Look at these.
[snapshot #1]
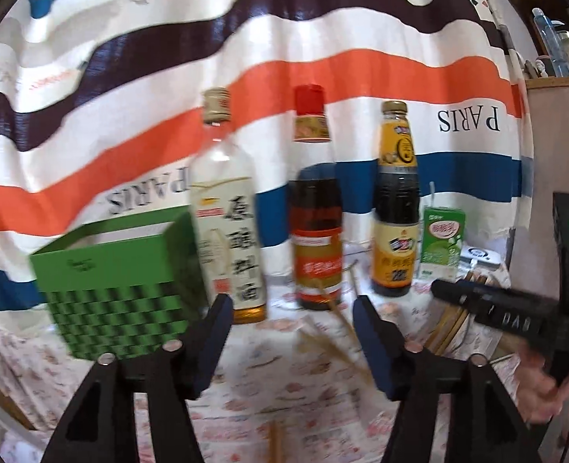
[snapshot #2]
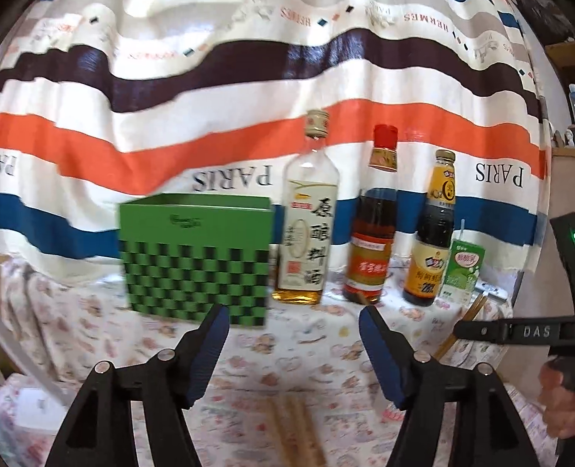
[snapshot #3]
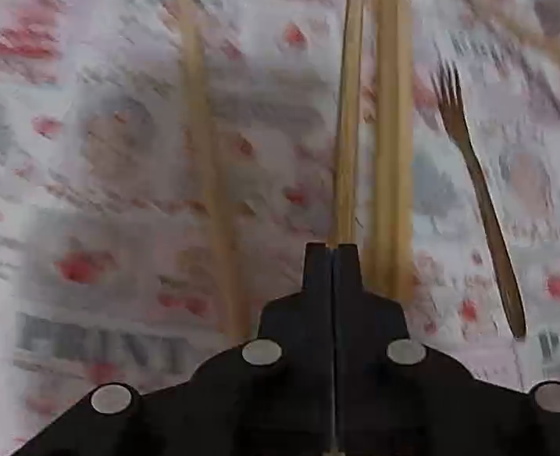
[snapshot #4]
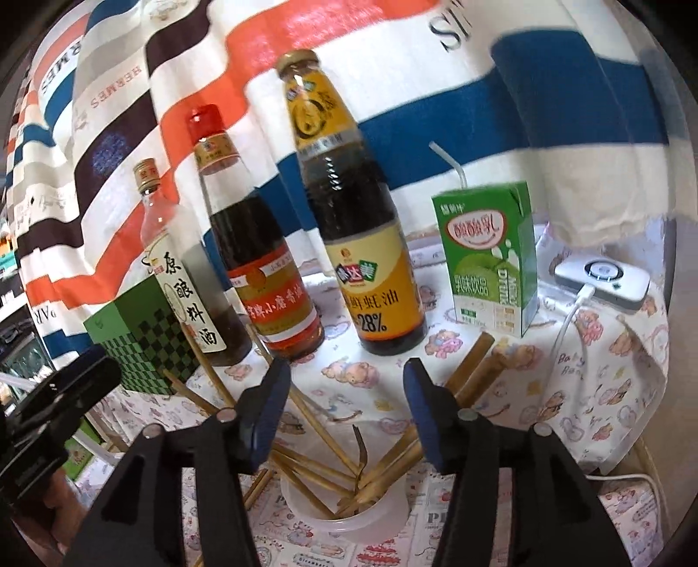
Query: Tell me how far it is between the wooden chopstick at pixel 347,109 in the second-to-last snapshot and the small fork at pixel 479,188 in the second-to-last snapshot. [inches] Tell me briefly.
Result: approx 2.6 in
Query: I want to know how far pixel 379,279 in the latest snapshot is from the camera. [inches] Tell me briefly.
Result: Depth: 7.1 in.
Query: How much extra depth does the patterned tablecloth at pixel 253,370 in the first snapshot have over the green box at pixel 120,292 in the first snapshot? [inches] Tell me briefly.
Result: 3.0 in more distance.
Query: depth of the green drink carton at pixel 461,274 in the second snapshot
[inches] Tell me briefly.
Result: Its depth is about 13.0 in.
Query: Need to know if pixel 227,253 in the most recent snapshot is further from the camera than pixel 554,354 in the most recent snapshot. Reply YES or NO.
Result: YES.
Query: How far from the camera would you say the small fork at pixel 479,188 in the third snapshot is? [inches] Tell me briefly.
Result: The camera is 7.4 in from the small fork at pixel 479,188 in the third snapshot.
